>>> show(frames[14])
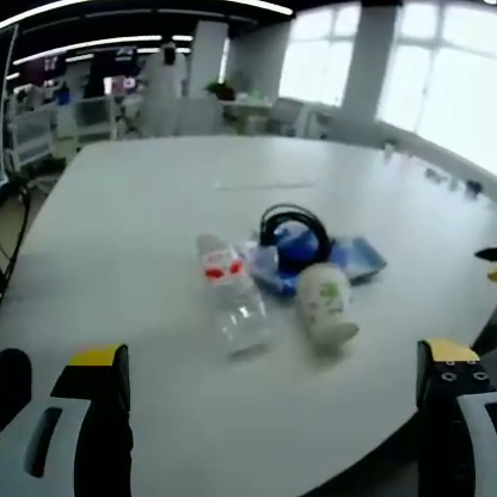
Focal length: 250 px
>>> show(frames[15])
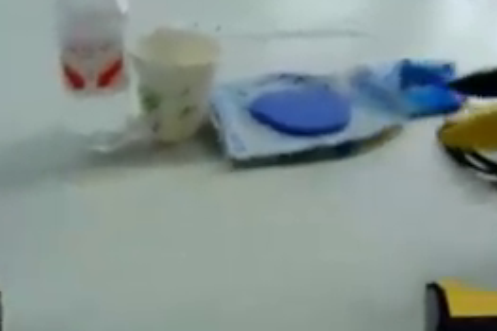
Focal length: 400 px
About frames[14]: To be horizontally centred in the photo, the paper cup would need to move left.
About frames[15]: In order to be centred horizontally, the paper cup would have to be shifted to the right.
